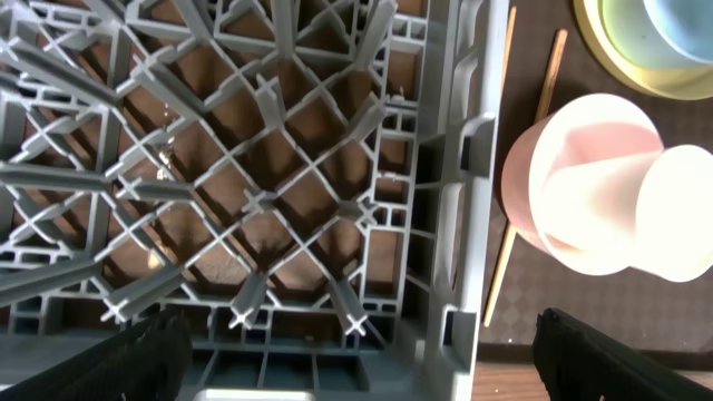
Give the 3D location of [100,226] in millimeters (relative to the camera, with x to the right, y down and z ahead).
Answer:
(-165, 16, 229)

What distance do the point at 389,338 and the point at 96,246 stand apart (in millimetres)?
202

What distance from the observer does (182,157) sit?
9.62 inches

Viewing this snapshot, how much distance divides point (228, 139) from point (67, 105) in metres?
0.097

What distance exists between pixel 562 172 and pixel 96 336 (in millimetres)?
334

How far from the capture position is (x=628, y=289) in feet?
0.985

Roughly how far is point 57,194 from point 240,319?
0.168m

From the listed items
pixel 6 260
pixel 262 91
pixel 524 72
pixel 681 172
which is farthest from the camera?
pixel 524 72

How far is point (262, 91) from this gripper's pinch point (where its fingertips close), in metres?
0.117

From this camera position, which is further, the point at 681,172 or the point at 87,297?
the point at 87,297

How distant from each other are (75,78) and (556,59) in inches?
12.75

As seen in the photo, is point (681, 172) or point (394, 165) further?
point (394, 165)

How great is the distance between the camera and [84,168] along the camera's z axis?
0.223 meters

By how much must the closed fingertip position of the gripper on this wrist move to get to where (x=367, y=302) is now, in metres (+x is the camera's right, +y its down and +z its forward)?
(0.007, 0.038, 0.162)

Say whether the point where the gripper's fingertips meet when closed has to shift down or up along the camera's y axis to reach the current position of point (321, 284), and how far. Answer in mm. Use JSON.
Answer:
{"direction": "down", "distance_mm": 26}

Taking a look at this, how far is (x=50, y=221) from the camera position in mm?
225

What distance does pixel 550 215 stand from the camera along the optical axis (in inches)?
9.92

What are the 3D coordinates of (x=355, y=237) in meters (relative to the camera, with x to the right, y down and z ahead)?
(-0.002, 0.026, 0.263)

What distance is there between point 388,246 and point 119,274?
183 millimetres

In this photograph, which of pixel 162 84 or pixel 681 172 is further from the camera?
pixel 681 172

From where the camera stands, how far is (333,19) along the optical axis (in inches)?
9.77

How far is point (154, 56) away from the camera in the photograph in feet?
0.740

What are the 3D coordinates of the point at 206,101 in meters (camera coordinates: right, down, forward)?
(-0.099, -0.065, 0.235)

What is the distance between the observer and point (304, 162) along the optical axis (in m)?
0.256

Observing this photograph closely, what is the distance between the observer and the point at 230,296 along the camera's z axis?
249mm

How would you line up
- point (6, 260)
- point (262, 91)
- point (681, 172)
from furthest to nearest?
point (6, 260) > point (681, 172) > point (262, 91)

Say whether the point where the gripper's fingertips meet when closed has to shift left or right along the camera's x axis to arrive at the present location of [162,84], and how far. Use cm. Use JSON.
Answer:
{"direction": "left", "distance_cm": 9.1}
